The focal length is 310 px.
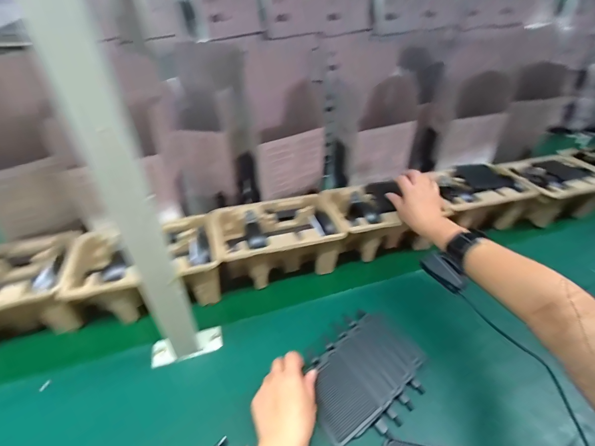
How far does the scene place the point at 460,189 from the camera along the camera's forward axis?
0.679 m

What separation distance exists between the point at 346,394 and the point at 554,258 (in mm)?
694

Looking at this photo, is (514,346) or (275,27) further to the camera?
(275,27)

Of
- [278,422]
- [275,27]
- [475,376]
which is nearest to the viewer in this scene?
[278,422]

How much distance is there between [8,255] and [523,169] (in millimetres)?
1056

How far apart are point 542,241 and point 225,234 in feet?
2.452

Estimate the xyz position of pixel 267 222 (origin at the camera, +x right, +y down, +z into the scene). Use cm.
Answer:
(-6.0, -0.1, 60.2)

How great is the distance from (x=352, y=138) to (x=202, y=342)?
1.583ft

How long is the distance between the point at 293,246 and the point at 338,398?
0.239 metres

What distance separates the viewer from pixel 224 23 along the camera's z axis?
2.415 ft

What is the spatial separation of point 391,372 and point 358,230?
0.231 meters

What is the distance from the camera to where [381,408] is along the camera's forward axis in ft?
1.301

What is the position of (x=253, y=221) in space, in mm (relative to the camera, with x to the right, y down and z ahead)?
(-88, -2, 602)

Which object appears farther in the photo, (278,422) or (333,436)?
(333,436)

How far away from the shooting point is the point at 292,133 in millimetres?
700

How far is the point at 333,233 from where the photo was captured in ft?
1.815

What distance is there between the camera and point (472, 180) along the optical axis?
745 millimetres

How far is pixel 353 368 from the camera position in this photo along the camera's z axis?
17.01 inches

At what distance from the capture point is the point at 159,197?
1.773ft

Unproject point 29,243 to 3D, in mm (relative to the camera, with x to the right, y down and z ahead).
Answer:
(-474, 36, 540)

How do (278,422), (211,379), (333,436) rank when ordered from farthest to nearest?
1. (211,379)
2. (333,436)
3. (278,422)

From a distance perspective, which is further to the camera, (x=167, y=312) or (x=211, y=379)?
(x=211, y=379)

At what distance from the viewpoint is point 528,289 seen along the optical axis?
0.411 metres
